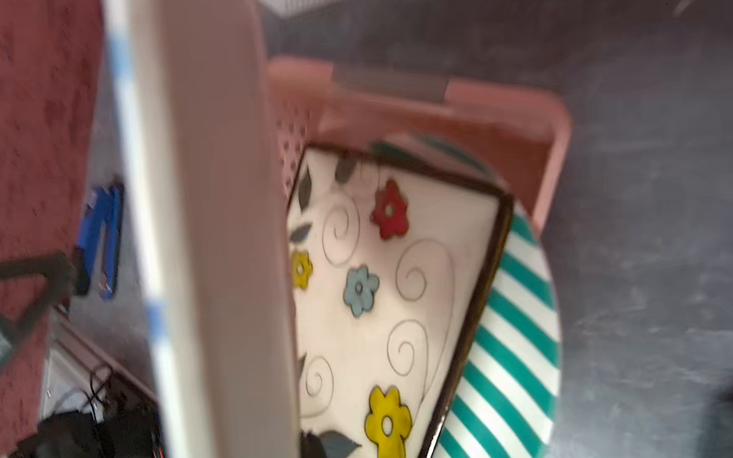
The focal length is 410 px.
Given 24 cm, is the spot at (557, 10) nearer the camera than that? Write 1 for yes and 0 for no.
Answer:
0
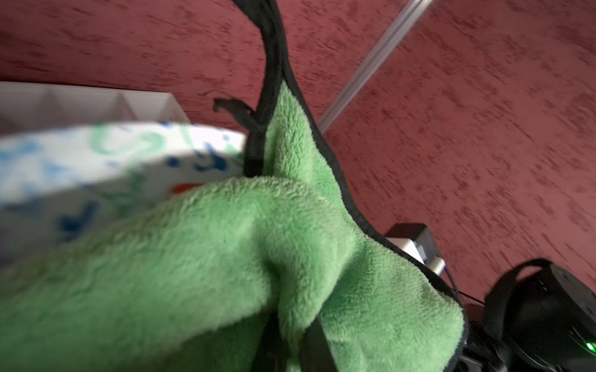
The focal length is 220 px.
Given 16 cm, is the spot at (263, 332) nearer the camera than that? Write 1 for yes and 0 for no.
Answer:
1
